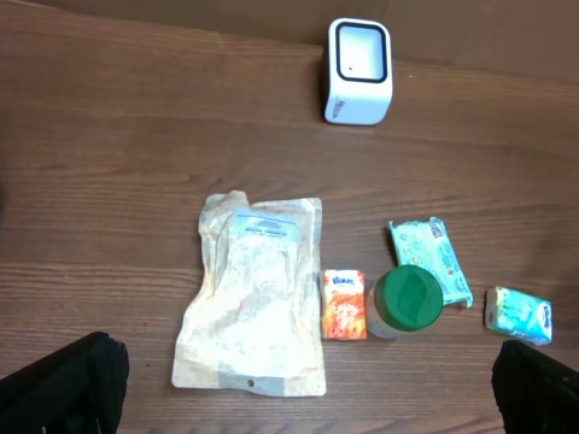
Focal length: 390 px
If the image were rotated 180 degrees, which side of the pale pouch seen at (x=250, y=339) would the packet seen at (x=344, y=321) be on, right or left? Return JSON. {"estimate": "left"}
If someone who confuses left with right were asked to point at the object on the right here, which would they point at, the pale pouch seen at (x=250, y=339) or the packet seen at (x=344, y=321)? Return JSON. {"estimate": "the pale pouch"}
